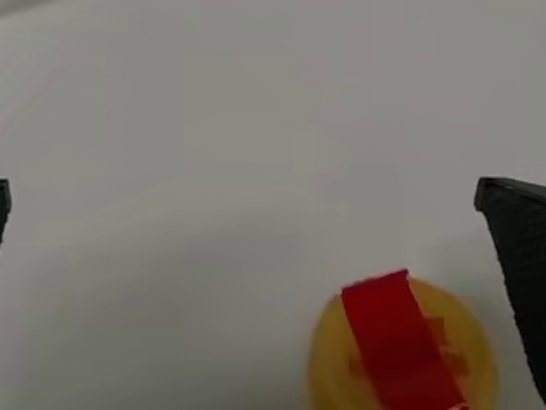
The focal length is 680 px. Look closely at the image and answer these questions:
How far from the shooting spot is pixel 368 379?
0.111 metres

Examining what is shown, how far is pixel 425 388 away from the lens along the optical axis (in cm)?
10.9

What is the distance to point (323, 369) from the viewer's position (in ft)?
0.384

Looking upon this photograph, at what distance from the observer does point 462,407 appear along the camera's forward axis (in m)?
0.110

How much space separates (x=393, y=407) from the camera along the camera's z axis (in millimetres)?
108

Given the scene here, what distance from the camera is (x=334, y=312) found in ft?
0.404
